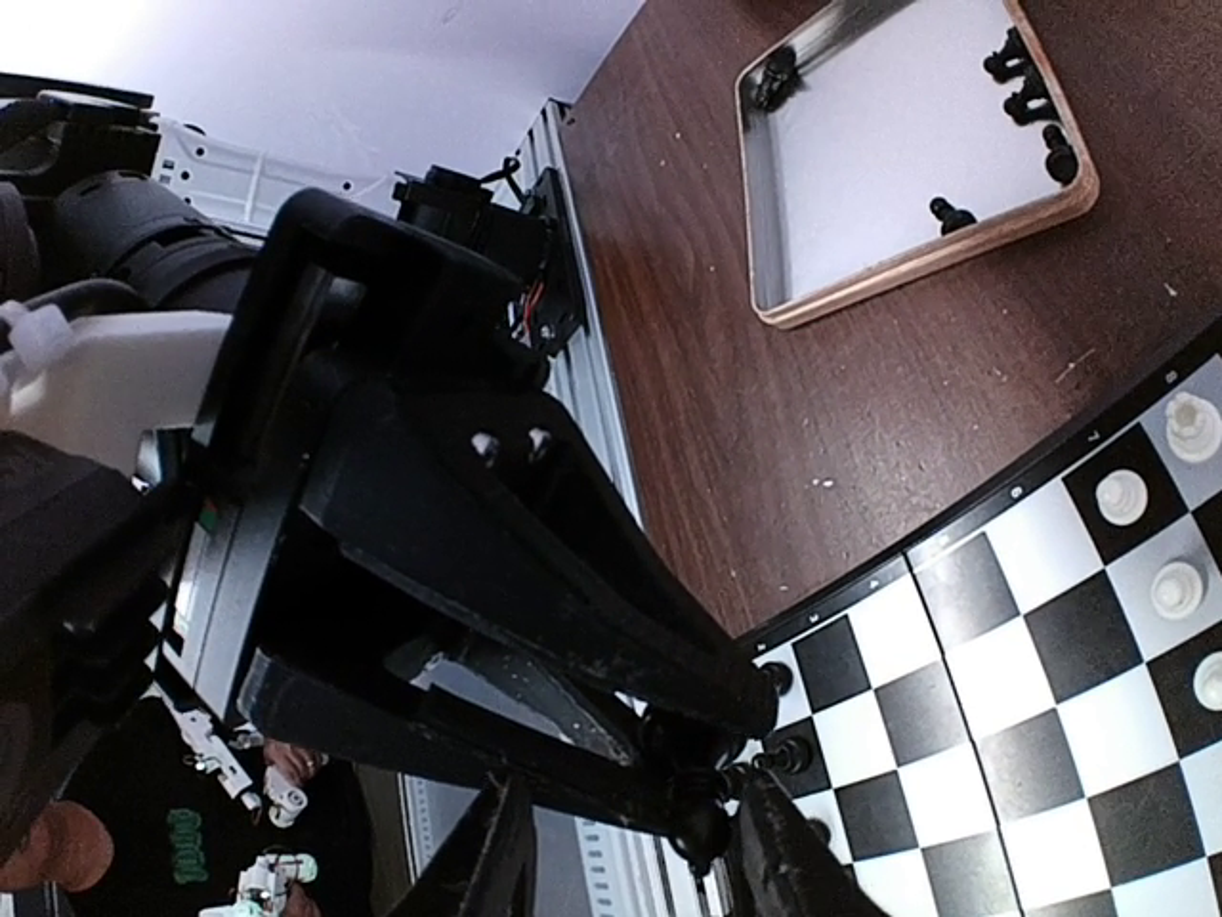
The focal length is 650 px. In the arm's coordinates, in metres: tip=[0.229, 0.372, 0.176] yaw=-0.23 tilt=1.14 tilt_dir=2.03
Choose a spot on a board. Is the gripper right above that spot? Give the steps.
Board: at (1007, 726)
Spot straight below the gripper: (670, 795)
Error right in the image ≈ 0.001 m
Error up in the image ≈ -0.005 m (as if seen from straight overhead; perspective puts the point's pixel above the landing spot)
Image right, in the arm's axes = (cos(yaw), sin(yaw)) = (cos(-0.23), sin(-0.23)) = (0.974, -0.228)
Image up, in the arm's axes = (-sin(yaw), cos(yaw)) = (0.228, 0.974)
Move = error right × image right + error up × image up = 0.001 × (0.974, -0.228) + (-0.005) × (0.228, 0.974) = (0.000, -0.005) m
Goal = tip + move = (0.229, 0.372) + (0.000, -0.005) = (0.229, 0.367) m
Distance to move = √(0.000² + (-0.005)²) = 0.005 m
Lined up (within 0.02 m)? 0.005 < 0.02, so yes
